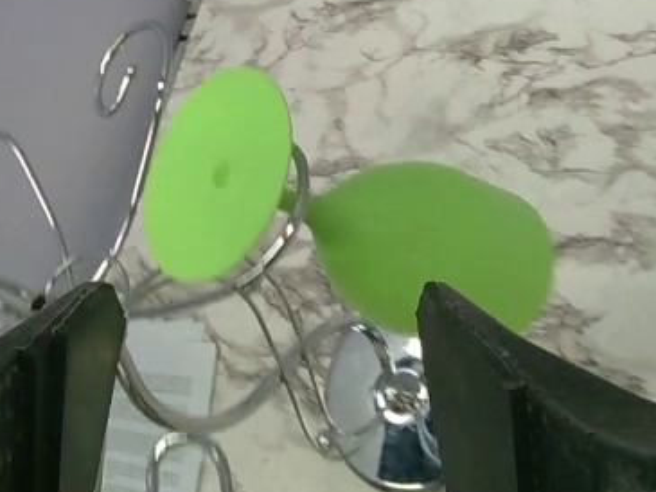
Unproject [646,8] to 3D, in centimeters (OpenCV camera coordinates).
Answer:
(23.7, -17.8, 52.6)

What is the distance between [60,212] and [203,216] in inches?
23.34

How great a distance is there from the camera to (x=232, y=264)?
0.213 meters

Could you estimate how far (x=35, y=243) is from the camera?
2.445 feet

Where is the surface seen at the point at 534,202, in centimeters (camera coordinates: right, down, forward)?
(15.3, -3.3, 53.2)

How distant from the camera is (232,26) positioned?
0.774 m

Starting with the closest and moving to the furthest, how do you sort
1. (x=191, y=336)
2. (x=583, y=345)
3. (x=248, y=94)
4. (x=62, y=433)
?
(x=62, y=433), (x=248, y=94), (x=583, y=345), (x=191, y=336)

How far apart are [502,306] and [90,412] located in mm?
211

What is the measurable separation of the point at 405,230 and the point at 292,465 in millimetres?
365

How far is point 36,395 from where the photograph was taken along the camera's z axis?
9.9 centimetres

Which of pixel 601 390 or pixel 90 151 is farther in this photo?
pixel 90 151

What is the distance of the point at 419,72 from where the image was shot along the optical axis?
2.036 feet

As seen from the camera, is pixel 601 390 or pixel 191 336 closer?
pixel 601 390

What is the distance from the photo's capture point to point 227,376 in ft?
2.118

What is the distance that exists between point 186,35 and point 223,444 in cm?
48.4

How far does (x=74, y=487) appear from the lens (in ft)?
0.382

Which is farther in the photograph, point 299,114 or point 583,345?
point 299,114

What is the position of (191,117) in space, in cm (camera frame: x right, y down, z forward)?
(-5.0, -4.7, 25.5)

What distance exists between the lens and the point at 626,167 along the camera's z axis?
1.652 ft

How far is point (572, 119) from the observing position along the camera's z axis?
0.534 metres

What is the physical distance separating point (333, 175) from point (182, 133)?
0.392 meters

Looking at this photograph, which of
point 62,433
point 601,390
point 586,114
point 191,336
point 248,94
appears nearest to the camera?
point 601,390

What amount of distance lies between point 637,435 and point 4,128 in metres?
0.741
